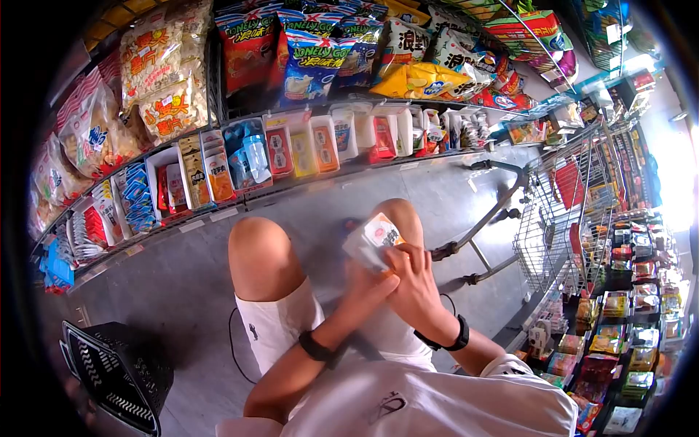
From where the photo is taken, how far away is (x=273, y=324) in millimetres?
324

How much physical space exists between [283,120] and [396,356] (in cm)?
55.4

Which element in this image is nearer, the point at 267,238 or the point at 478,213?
the point at 267,238

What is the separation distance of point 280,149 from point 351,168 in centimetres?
25.8

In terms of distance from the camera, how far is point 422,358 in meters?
0.49

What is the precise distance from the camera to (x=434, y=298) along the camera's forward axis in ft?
1.14

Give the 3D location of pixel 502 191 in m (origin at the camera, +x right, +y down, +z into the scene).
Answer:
(0.968, -0.245, 1.383)

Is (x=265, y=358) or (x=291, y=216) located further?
(x=291, y=216)

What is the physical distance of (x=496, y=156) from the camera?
4.368ft

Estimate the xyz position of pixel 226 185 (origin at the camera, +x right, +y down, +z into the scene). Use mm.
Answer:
(-408, -116, 550)

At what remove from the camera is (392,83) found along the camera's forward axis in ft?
1.64

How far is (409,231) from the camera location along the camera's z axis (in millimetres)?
446

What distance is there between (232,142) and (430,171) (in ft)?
2.96

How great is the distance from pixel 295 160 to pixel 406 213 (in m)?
0.41

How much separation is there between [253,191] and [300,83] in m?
0.38

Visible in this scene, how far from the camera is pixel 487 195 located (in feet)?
4.24

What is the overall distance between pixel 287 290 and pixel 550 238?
114.6cm

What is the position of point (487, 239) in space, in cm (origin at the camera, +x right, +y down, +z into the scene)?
(75.3, 8.6, 125.5)

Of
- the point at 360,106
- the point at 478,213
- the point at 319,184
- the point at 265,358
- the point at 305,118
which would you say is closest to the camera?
the point at 265,358

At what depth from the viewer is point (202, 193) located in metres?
0.56

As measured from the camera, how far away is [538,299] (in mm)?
1281

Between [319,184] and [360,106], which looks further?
[319,184]

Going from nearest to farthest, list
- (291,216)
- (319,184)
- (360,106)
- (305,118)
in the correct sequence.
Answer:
1. (305,118)
2. (360,106)
3. (319,184)
4. (291,216)
